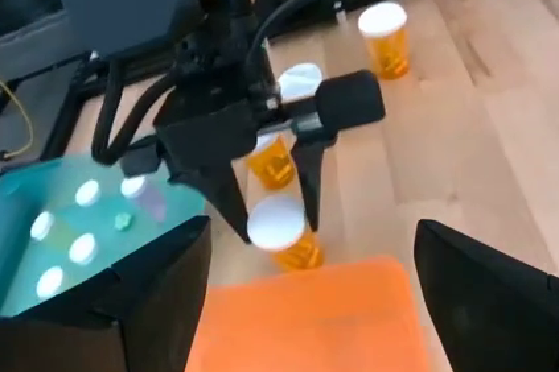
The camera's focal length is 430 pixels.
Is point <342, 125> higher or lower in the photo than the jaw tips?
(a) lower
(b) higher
b
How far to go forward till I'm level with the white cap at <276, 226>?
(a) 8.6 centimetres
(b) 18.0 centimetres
b
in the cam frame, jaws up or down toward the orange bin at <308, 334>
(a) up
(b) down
b
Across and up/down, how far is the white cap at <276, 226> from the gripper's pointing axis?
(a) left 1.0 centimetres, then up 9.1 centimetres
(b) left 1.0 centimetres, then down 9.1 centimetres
b
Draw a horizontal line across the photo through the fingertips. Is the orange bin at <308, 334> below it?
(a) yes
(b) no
a
